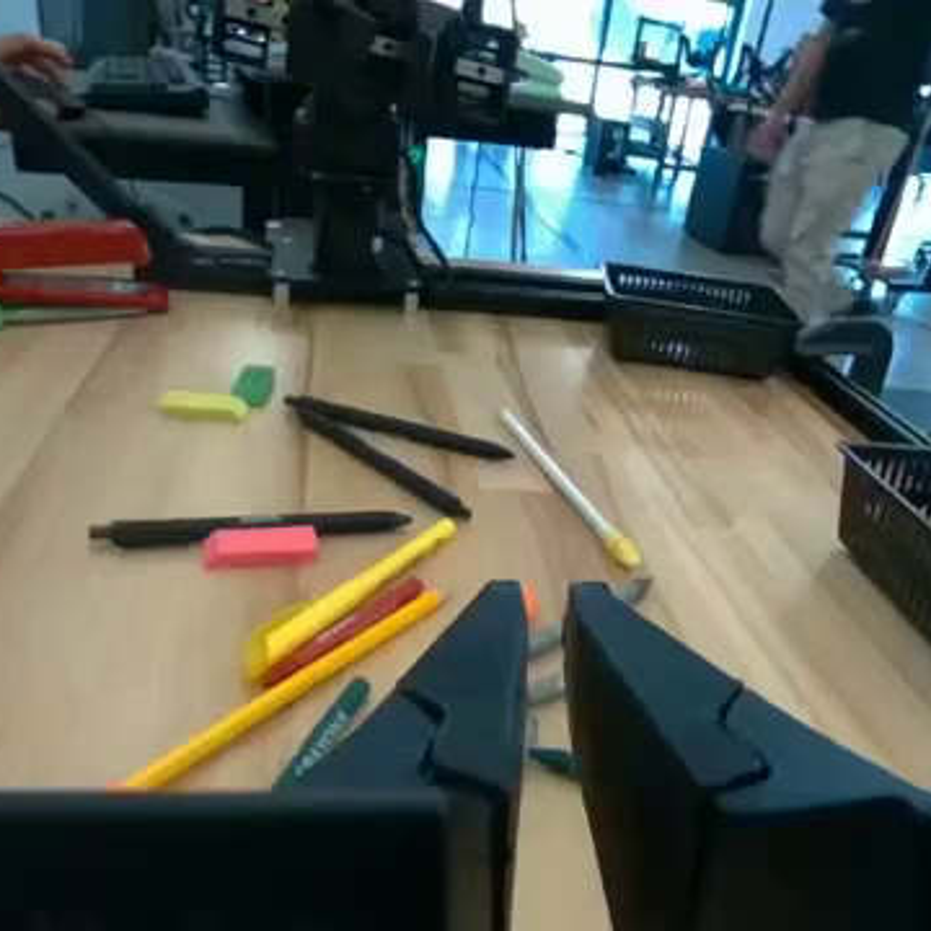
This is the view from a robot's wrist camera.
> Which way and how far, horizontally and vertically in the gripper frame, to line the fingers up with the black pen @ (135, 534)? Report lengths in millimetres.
Left by 159 millimetres, down by 99 millimetres.
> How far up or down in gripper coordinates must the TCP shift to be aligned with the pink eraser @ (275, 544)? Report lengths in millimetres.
Down by 106 millimetres.
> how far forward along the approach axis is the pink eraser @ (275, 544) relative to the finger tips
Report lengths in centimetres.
Around 24 centimetres.
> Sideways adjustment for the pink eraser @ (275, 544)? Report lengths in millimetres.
Left by 99 millimetres.
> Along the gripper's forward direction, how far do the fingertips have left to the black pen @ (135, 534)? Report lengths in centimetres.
Around 24 centimetres.
